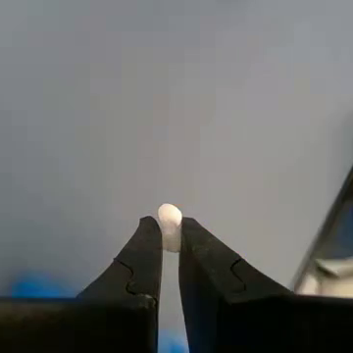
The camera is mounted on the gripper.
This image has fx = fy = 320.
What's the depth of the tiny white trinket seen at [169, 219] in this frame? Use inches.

I'd say 4.0 inches.

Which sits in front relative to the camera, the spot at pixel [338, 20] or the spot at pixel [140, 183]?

It's the spot at pixel [140, 183].

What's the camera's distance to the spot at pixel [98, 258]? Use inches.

Its depth is about 8.3 inches.

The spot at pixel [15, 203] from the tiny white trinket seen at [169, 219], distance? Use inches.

approx 4.4 inches

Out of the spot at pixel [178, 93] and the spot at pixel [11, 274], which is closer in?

Going with the spot at pixel [11, 274].

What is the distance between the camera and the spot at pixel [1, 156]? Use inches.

6.3 inches or so.

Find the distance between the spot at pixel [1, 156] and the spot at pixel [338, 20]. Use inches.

Roughly 13.2 inches in a straight line.

